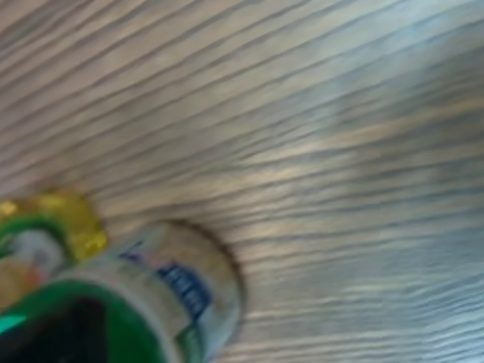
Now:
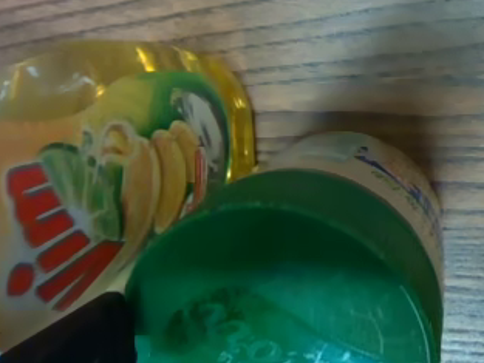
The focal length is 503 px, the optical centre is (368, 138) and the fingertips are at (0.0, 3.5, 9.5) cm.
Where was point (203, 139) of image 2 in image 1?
[37, 260]
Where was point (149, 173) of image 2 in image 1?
out of view
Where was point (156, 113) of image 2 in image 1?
out of view
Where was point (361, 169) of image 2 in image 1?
[113, 266]
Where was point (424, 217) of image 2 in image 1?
[166, 292]
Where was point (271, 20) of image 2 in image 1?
[92, 155]
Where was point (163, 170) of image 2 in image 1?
out of view
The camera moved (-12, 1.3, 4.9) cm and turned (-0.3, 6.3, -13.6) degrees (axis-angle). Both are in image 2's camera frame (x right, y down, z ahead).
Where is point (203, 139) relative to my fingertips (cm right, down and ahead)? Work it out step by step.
Same point in image 1: (37, 260)
Lens distortion: small
Without the rotation = (37, 260) rotated by (0.3, -6.3, 13.6) degrees = (-70, 173)
Parallax in x = -70 - 203 = -273 px
Pixels from centre = -70 - 368 = -438 px
Depth = (focal length * move right - pixels from centre * move ahead) / parallax = (503 * (-12) - (-438) * 4.9) / (-273) = (-6036 - (-2146.2)) / (-273) = -3889.8 / (-273) = 14.2 cm
Right of the camera = (x - centre x) * depth / focal length = (203 - 368) * 14.2 / 503 = -4.7 cm
Down from the camera = (y - centre y) * depth / focal length = (139 - 138) * 14.2 / 503 = 0.0 cm
Offset = (right, down, depth) - fingertips = (-4.7, 0.0, 14.2) - (0.0, 3.5, 9.5) = (-4.7, -3.5, 4.7) cm
Between the fingers? no
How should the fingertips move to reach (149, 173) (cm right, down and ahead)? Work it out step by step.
Same point in image 1: out of view, so can't triangulate
Estimated depth ~ 11.3 cm
Right of the camera = (x - centre x) * depth / focal length = (149 - 368) * 11.3 / 503 = -4.9 cm
Down from the camera = (y - centre y) * depth / focal length = (173 - 138) * 11.3 / 503 = 0.8 cm
Offset = (right, down, depth) - fingertips = (-4.9, 0.8, 11.3) - (0.0, 3.5, 9.5) = (-4.9, -2.7, 1.8) cm
Between the fingers? no
